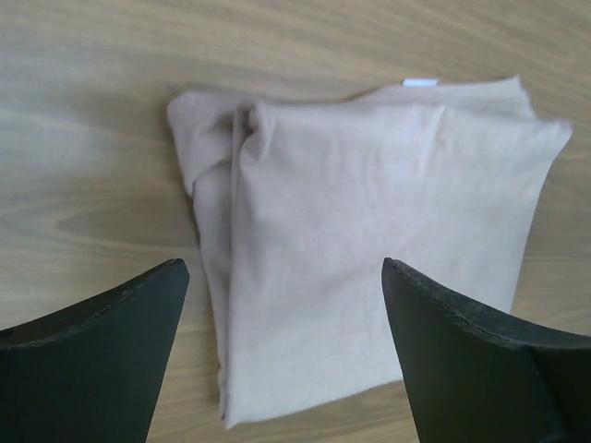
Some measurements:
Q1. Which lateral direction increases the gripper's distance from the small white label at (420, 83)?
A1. Left.

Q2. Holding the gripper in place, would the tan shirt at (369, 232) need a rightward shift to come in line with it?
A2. No.

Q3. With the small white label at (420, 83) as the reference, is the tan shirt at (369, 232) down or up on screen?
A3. Down.

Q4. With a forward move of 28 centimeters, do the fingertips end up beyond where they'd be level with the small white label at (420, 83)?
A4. Yes.

